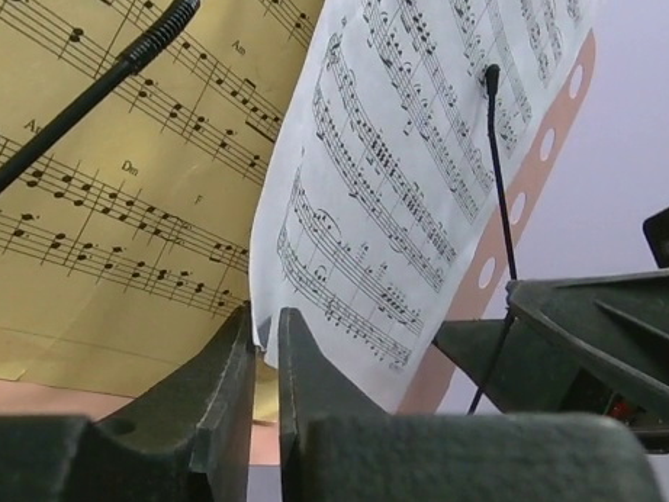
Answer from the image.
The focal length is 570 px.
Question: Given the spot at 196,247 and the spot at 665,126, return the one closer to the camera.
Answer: the spot at 196,247

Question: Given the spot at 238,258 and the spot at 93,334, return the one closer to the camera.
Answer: the spot at 93,334

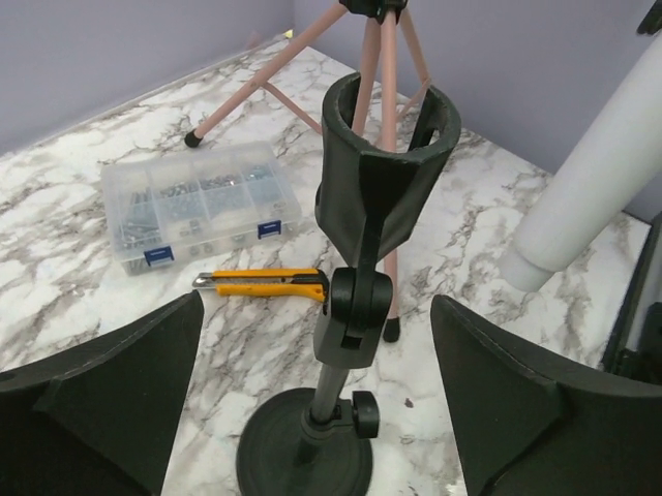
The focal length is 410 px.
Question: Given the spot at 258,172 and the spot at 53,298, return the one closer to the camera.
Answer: the spot at 53,298

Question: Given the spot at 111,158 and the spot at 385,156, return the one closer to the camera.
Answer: the spot at 385,156

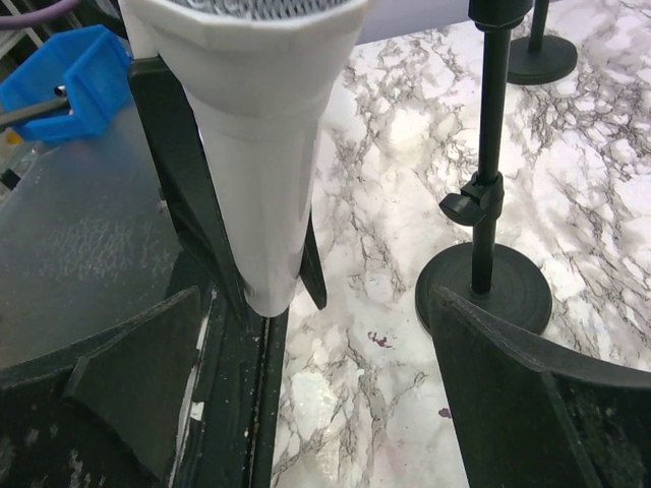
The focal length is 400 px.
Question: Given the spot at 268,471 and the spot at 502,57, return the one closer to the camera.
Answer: the spot at 502,57

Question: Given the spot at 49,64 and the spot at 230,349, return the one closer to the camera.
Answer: the spot at 230,349

